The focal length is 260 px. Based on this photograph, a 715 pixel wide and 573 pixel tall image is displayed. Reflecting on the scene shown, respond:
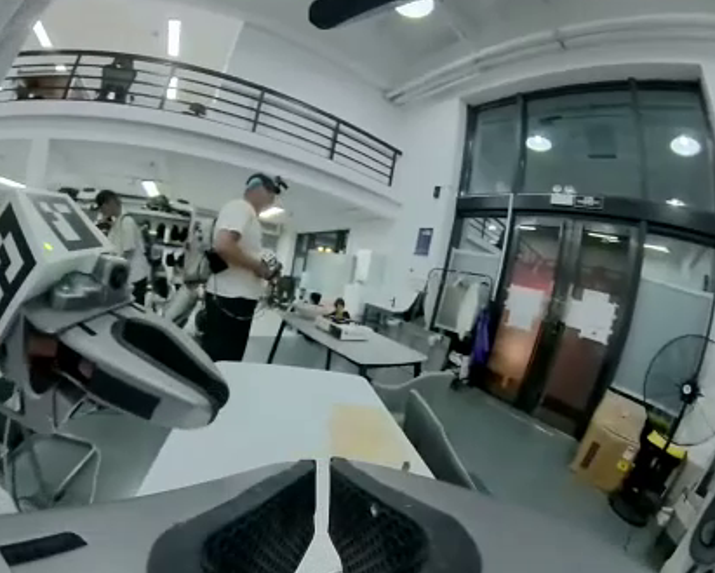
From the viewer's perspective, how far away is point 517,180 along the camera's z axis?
3.37 meters

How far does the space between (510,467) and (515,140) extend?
13.142 ft

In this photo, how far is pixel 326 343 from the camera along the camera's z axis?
150.4cm

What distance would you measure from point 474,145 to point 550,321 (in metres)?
2.83

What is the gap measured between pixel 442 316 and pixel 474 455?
7.064ft

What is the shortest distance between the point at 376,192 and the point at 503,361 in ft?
10.39

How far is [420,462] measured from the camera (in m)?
0.54

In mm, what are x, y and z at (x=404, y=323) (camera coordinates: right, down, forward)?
(675, 508, 3739)

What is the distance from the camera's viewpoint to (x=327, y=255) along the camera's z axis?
5.25m

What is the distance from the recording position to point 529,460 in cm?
180.9

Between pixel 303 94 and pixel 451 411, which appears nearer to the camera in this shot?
pixel 451 411

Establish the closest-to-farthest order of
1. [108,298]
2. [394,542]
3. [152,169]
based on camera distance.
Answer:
[394,542], [108,298], [152,169]

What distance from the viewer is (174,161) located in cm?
284.6

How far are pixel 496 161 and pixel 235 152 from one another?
3.54m

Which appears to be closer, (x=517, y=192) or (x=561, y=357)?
(x=561, y=357)

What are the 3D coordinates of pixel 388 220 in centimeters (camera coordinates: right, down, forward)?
(56.9, -119.0, 480.6)

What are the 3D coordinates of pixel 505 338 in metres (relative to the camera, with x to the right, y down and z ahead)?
(1.927, 0.613, 3.215)

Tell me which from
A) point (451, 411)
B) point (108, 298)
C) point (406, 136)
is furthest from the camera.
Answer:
point (406, 136)

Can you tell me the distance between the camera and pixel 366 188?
14.020 feet

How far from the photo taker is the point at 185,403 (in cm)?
12.3

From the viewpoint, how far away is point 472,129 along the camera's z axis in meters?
3.96

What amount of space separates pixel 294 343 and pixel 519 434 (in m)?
2.85

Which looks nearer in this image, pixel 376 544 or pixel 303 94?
pixel 376 544
